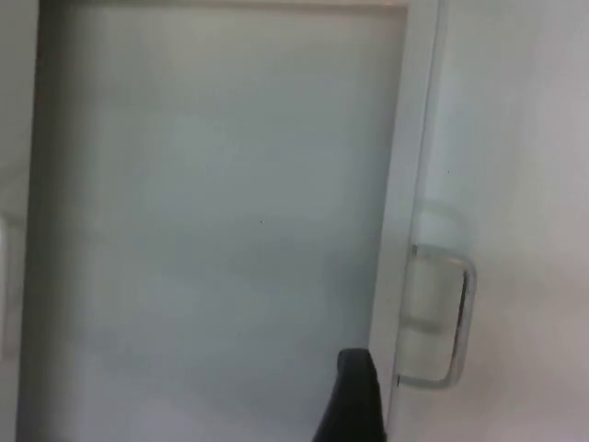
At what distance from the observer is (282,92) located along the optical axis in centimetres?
31.6

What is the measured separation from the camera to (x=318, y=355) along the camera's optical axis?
12.53 inches

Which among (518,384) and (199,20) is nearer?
(518,384)

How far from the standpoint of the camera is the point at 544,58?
0.878 feet

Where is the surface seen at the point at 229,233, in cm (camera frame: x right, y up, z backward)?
(-4.1, -0.1, -33.4)

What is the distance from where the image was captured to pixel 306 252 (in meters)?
0.317

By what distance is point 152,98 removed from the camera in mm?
343

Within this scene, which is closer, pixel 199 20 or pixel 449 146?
pixel 449 146

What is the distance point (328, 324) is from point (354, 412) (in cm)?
22.6

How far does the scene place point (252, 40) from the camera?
320mm

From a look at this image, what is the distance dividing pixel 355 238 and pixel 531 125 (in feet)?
0.337

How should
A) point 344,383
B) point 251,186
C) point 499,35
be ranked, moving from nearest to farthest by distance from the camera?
point 344,383, point 499,35, point 251,186

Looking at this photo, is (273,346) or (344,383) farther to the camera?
(273,346)

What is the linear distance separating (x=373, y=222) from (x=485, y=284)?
2.55 inches

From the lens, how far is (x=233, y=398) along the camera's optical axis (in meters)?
0.340

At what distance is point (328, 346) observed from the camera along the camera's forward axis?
0.316m

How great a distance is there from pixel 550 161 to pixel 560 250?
0.043 m

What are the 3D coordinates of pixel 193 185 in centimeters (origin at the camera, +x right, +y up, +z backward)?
(-6.3, 2.8, -34.1)

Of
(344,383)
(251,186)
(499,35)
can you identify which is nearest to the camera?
(344,383)

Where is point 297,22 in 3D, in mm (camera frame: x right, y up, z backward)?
(0, 114, -311)

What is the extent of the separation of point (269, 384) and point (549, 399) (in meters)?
0.149

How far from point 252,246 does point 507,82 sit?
16.1cm

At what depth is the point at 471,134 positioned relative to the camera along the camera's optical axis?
0.282 m
